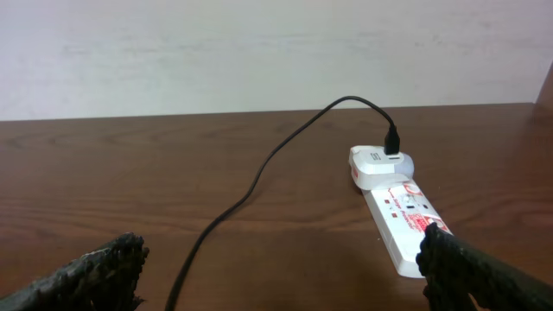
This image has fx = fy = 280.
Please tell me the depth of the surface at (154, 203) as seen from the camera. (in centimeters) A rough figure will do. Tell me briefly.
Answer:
The camera sees the surface at (154, 203) at a depth of 37 centimeters.
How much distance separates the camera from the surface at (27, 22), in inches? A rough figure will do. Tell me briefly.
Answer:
The camera sees the surface at (27, 22) at a depth of 21 inches.
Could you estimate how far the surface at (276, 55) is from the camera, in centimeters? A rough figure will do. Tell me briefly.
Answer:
The surface at (276, 55) appears at a camera distance of 56 centimeters.
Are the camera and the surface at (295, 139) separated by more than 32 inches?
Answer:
No
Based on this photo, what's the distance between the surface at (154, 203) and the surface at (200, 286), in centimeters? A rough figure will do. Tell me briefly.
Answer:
The straight-line distance between the surface at (154, 203) and the surface at (200, 286) is 15 centimeters.
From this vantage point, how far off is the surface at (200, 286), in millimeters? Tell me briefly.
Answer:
The camera sees the surface at (200, 286) at a depth of 266 millimeters.
